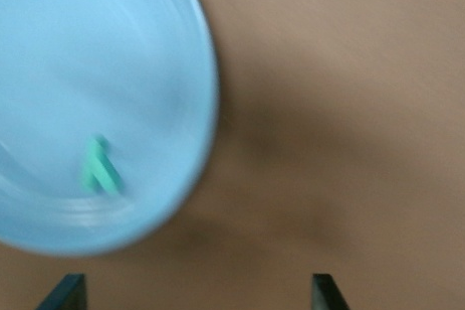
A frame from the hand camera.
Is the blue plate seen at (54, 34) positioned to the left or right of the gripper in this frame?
Left!
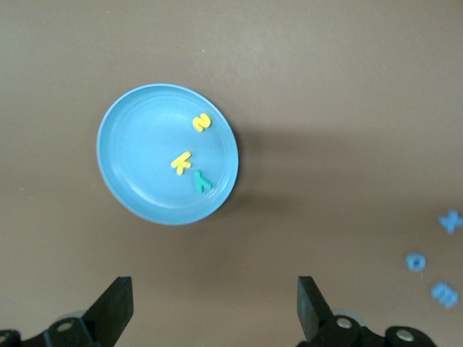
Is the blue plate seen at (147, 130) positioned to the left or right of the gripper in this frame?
Left!
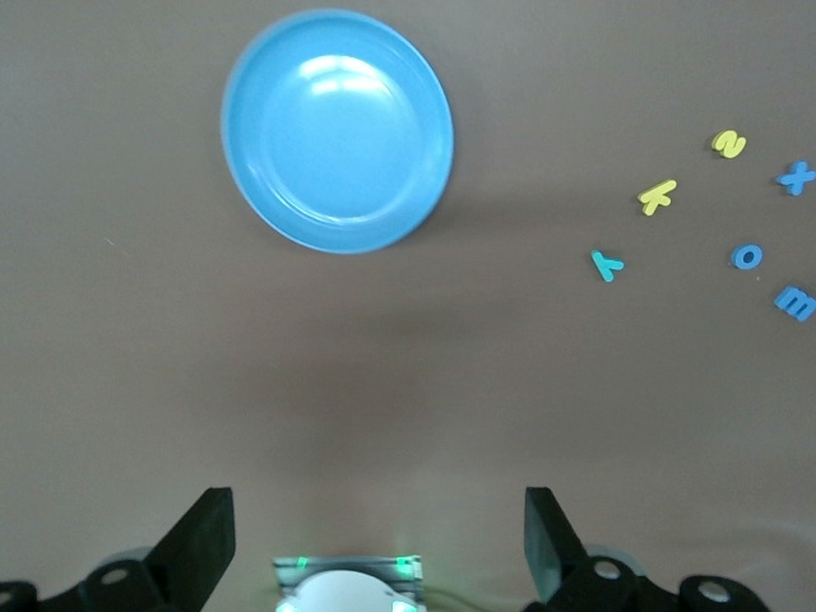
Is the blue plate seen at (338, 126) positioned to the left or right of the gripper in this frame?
Left!
